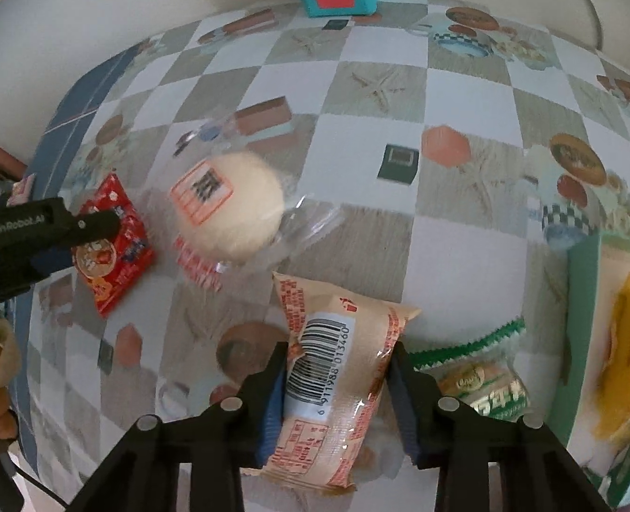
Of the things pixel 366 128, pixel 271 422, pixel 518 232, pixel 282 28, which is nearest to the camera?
pixel 271 422

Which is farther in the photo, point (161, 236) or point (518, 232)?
point (161, 236)

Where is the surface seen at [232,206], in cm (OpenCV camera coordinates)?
(-3.6, -2.2, 12.2)

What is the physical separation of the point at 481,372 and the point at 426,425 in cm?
5.8

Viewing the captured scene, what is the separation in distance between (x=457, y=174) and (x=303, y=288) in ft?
0.35

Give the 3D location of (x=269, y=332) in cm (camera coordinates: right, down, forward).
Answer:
(-2.4, 4.0, 14.6)

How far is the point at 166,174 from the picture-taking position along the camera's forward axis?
19.3 centimetres

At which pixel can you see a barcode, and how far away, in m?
(330, 384), 0.095 m

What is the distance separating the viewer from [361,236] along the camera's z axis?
148 millimetres

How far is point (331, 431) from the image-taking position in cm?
9.2

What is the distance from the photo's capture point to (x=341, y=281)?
144 mm

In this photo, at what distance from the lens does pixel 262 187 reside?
0.414ft

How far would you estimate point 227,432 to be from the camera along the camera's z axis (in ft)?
0.21

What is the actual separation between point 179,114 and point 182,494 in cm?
29.9

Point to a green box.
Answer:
(585, 309)

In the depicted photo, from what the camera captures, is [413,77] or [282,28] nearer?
[413,77]

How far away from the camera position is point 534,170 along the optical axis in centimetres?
13.4

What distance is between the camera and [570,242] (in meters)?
0.12

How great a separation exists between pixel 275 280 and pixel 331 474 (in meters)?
0.09
